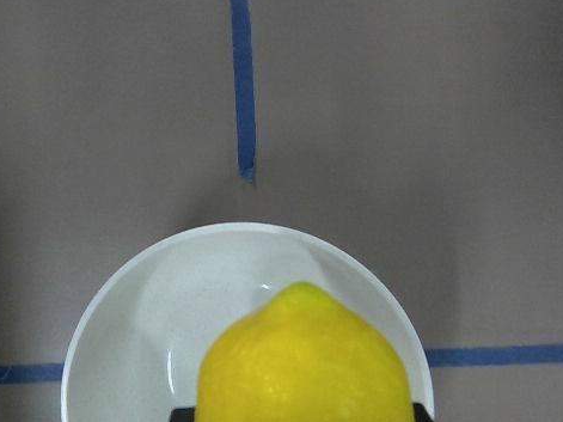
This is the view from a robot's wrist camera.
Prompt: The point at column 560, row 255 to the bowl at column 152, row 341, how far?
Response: ~21.2 centimeters

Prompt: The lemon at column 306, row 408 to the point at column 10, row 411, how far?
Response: ~24.1 centimeters

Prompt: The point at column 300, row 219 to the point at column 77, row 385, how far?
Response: ~13.5 centimeters

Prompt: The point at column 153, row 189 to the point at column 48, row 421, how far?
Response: ~14.1 centimeters

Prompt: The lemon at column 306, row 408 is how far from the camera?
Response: Its depth is about 12.5 centimeters.

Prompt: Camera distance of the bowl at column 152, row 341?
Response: 27.1 centimeters, roughly.

